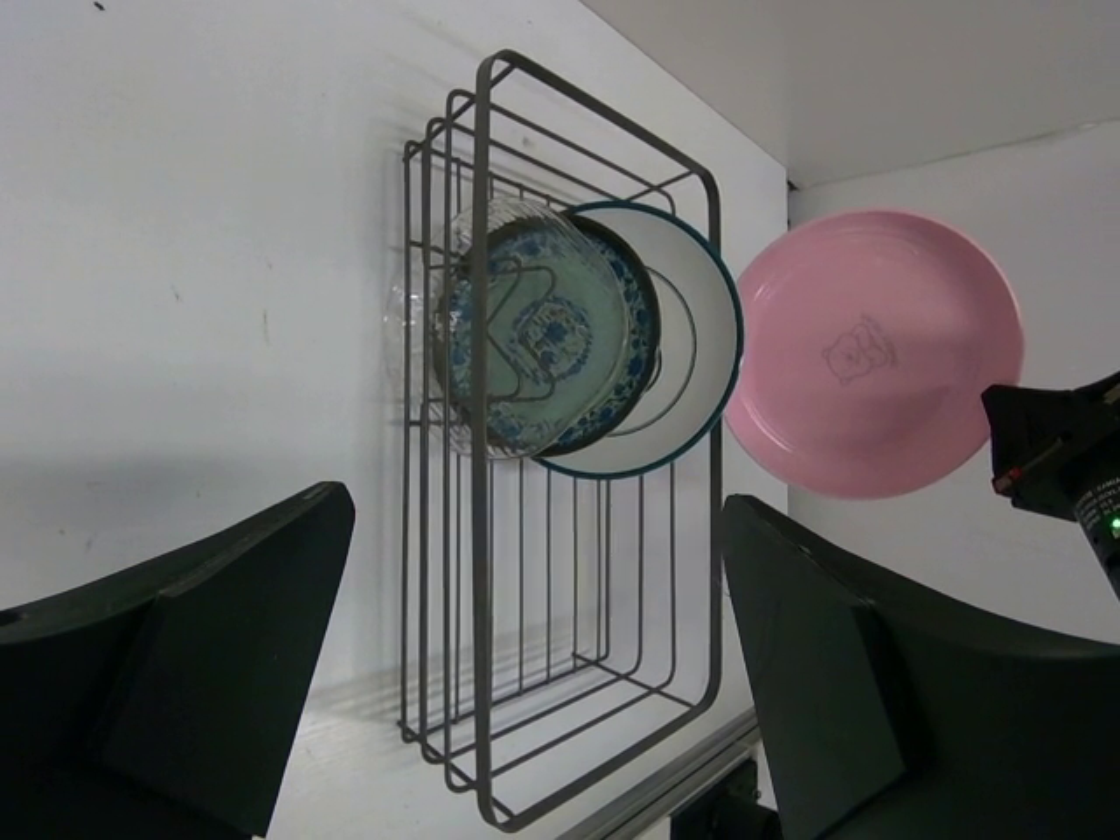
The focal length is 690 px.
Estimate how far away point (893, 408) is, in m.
0.48
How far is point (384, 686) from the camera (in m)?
0.42
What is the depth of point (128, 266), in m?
0.32
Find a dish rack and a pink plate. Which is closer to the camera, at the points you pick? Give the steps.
Dish rack: pixel (562, 611), depth ≈ 55.4 cm
Pink plate: pixel (884, 324), depth ≈ 47.3 cm
Compare the depths: 47.3 < 55.4
Closer to the camera: pink plate
